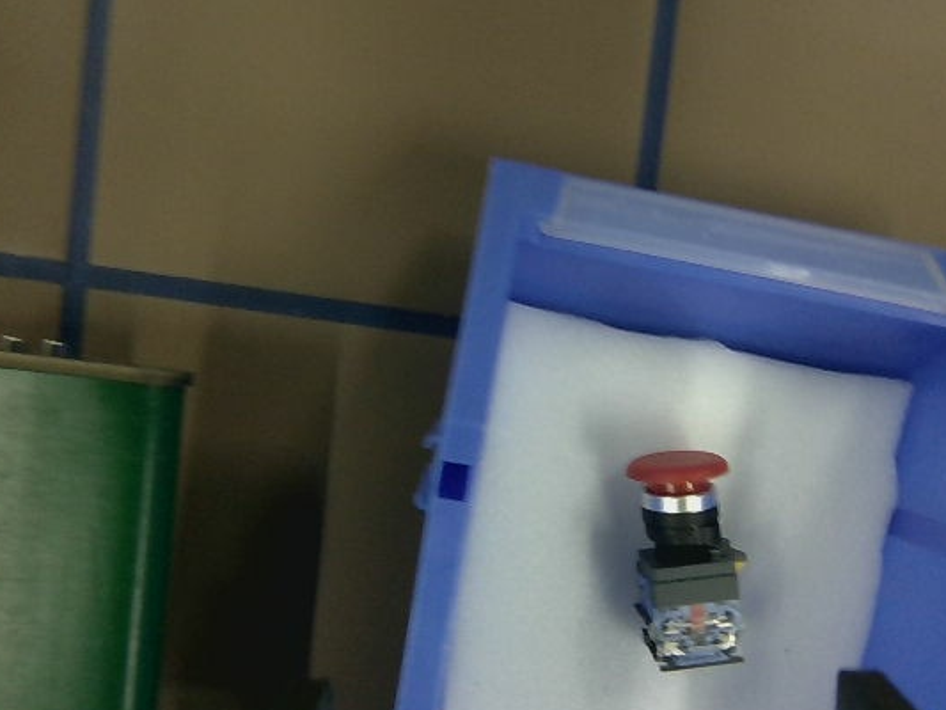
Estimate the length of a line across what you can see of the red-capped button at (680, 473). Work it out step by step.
True span: about 3.6 cm
Endpoints: (627, 473), (725, 473)
Span in the image = 725 - 627 = 98 px
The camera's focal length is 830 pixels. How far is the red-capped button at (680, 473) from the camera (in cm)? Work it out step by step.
Distance = focal length * true span / span in the image = 830 * 3.6 / 98 = 30.5 cm
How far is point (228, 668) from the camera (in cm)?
36.0
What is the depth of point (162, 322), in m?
0.352
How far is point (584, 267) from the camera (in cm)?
30.5
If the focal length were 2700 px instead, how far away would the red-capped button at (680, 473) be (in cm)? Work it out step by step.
Distance = focal length * true span / span in the image = 2700 * 3.6 / 98 = 99.2 cm
